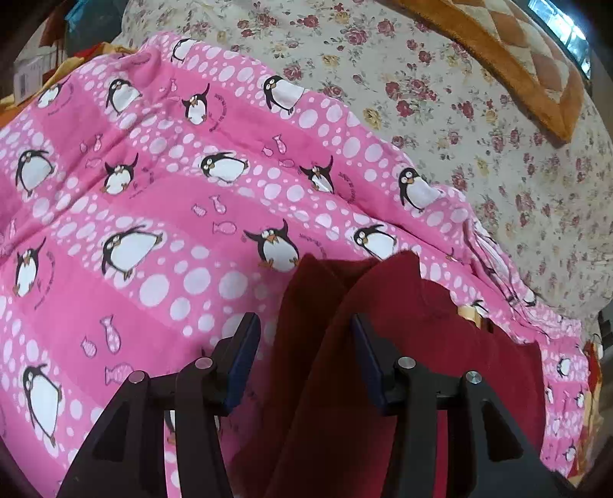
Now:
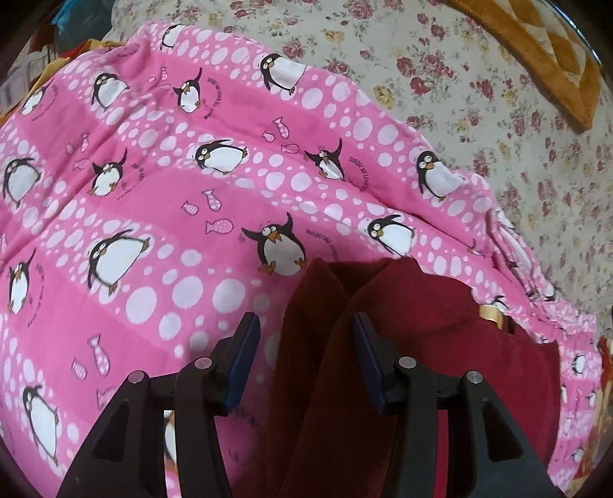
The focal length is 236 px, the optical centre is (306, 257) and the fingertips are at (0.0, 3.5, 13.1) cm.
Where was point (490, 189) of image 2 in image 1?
[467, 202]
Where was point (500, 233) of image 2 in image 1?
[477, 241]
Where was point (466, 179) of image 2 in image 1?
[443, 193]
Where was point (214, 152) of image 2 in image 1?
[218, 163]
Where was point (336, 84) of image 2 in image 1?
[330, 106]
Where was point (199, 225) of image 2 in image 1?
[206, 225]
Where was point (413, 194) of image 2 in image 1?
[395, 206]
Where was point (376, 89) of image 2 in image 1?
[365, 112]
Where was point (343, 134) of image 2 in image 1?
[334, 151]
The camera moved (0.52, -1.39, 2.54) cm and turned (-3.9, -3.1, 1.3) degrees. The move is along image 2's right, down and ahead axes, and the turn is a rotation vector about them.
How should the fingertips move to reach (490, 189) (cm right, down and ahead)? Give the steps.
Match in image 1: (467, 202)
Lens distortion: too large to triangulate
Estimated depth ≈ 19.2 cm
Right of the camera ≈ 20.1 cm
Down from the camera ≈ -7.4 cm
From the fingertips = (right, down, depth) − fingertips = (20.1, -7.4, 19.2) − (0.0, 3.5, 13.1) = (20.1, -10.9, 6.1) cm
Would closing now pinch that exact spot? no
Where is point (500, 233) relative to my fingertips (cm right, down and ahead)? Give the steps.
Match in image 1: (477, 241)
Lens distortion: too large to triangulate
Estimated depth ≈ 21.6 cm
Right of the camera ≈ 23.8 cm
Down from the camera ≈ -3.0 cm
From the fingertips = (right, down, depth) − fingertips = (23.8, -3.0, 21.6) − (0.0, 3.5, 13.1) = (23.8, -6.5, 8.5) cm
Would closing now pinch that exact spot? no
